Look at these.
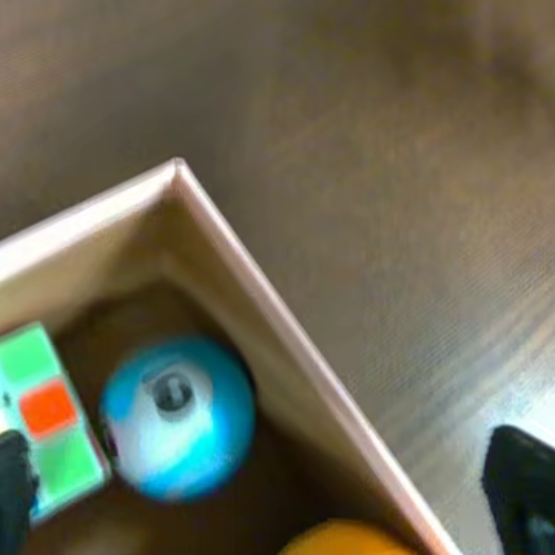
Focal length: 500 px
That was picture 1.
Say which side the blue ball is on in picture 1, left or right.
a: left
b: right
a: left
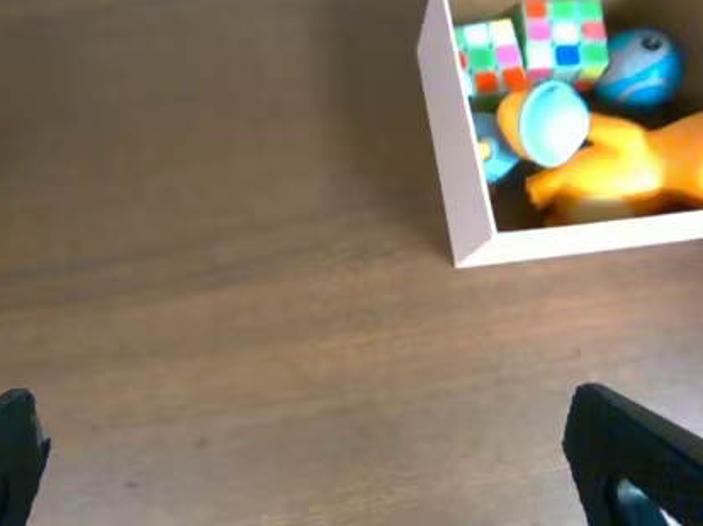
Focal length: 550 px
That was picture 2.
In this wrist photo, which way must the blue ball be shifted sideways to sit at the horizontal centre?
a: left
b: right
a: left
